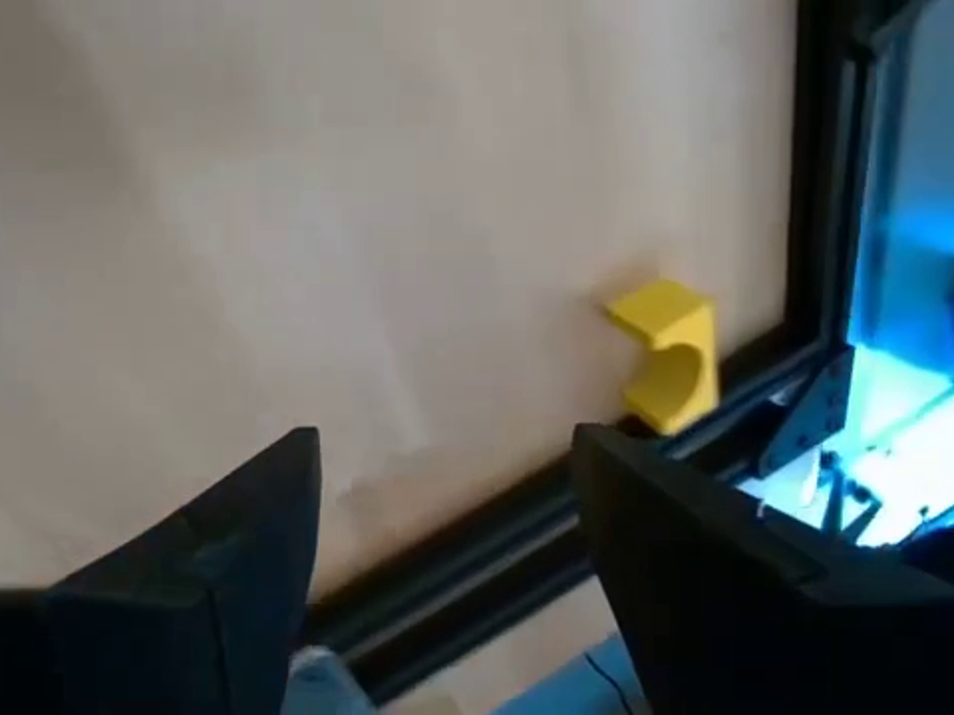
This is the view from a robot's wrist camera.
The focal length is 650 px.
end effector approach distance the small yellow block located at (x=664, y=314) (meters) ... 0.167
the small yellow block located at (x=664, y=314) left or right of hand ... right
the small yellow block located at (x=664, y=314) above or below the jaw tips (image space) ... above
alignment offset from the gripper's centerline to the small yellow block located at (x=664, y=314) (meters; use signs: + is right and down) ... (0.109, 0.023)
